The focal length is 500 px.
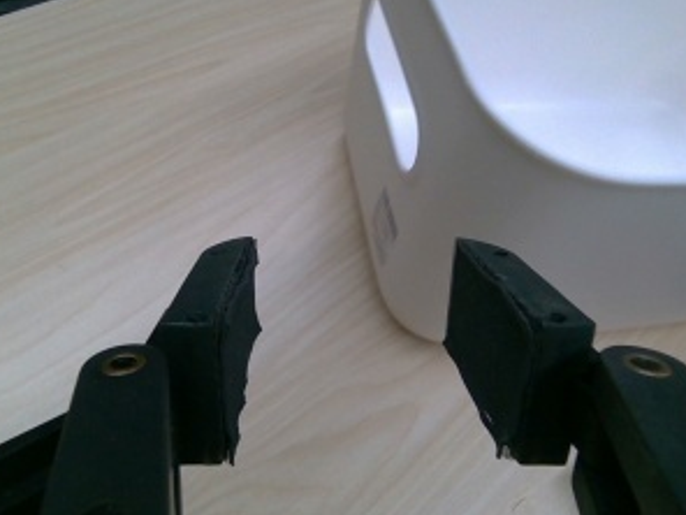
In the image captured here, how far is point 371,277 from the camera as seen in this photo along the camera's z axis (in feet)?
0.886

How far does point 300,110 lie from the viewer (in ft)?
1.057

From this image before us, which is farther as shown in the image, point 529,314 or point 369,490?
point 369,490

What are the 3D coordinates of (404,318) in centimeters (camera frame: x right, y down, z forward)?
(2.8, 2.9, 23.8)

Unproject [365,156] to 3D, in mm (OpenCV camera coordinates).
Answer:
(11, -53, 264)

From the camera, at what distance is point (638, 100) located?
1.156 ft

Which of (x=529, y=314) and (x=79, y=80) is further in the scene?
(x=79, y=80)

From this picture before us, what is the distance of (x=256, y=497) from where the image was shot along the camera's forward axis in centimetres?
21.2

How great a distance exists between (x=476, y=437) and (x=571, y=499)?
0.048m

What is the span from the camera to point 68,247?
0.833 feet

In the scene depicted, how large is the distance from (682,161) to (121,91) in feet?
1.190

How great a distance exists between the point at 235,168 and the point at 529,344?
246 millimetres

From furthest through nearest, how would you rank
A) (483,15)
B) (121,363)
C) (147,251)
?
(483,15) > (147,251) > (121,363)

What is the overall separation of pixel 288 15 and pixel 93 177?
190 millimetres

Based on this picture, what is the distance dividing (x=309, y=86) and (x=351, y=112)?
66 mm

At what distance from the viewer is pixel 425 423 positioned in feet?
0.777

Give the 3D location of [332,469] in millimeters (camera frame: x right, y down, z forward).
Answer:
(-5, 93, 222)

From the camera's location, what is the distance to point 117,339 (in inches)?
9.25

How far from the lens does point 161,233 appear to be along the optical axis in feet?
0.871

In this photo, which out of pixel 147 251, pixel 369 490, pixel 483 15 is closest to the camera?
pixel 369 490

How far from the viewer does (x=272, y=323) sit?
0.819ft

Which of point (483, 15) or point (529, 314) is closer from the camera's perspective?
point (529, 314)

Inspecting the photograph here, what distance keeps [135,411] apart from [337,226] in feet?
0.743
